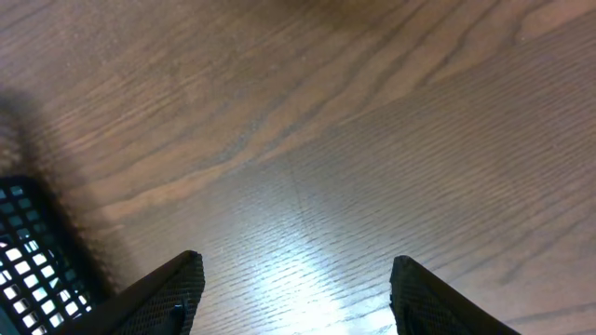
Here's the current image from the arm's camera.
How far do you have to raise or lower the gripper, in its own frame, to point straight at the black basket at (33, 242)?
The gripper should go 8.9 cm down.
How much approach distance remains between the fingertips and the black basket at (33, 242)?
I'd say 12.5 cm.
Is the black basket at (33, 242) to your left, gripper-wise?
yep
